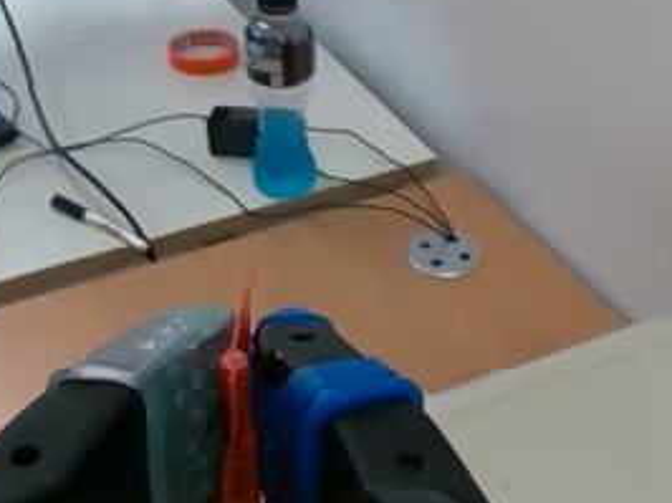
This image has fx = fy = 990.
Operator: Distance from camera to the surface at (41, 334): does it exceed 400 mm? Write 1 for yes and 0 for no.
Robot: 1
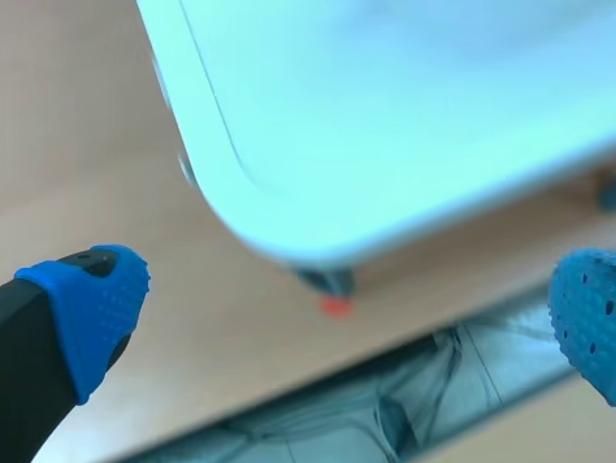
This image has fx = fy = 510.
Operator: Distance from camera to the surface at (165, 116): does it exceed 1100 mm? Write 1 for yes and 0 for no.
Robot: 0
